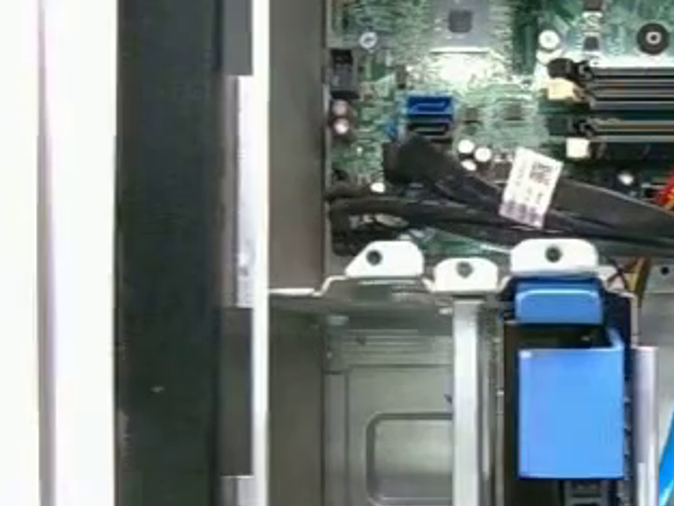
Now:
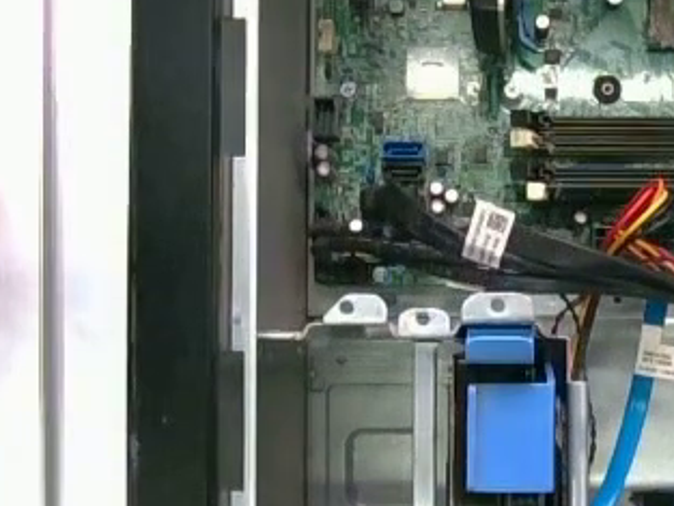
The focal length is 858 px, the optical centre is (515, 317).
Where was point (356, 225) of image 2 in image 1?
[378, 187]
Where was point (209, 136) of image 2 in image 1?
[211, 48]
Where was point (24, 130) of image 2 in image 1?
[16, 91]
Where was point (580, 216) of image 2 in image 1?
[625, 176]
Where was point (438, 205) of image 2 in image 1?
[469, 164]
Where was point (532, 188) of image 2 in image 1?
[574, 144]
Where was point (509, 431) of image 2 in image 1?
[568, 404]
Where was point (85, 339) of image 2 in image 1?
[82, 317]
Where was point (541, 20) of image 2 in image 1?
out of view
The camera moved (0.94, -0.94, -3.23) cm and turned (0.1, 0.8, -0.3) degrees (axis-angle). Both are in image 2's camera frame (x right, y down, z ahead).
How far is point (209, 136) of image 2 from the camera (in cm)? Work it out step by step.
Match in image 1: (211, 48)
Lens distortion: small
With the camera's turn undone = (211, 48) rotated by (-0.1, -0.8, 0.3) degrees = (199, 47)
Disparity in y = 47 - 136 = -89 px
Pixels from centre = 47 - 317 = -270 px
Depth = (focal length * move down - pixels from centre * move ahead) / disparity = (858 * (-0.94) - (-270) * (-3.23)) / (-89) = (-806.52 - 872.1) / (-89) = -1678.62 / (-89) = 18.9 cm
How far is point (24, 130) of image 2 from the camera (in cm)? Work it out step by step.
Match in image 1: (16, 91)
Lens distortion: too large to triangulate
Depth by eye ~ 36.6 cm
